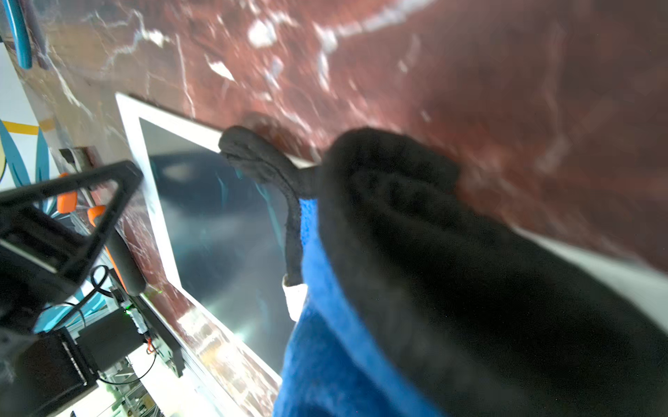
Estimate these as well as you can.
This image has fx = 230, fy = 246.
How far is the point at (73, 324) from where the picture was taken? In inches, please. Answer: about 12.2 in
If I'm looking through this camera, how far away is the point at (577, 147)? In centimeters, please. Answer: about 4.7 cm
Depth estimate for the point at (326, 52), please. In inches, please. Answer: about 2.8 in
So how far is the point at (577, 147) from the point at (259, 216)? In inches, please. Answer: about 4.2 in
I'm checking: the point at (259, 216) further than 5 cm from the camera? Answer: yes
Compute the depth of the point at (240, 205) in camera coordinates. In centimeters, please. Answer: about 11.8 cm
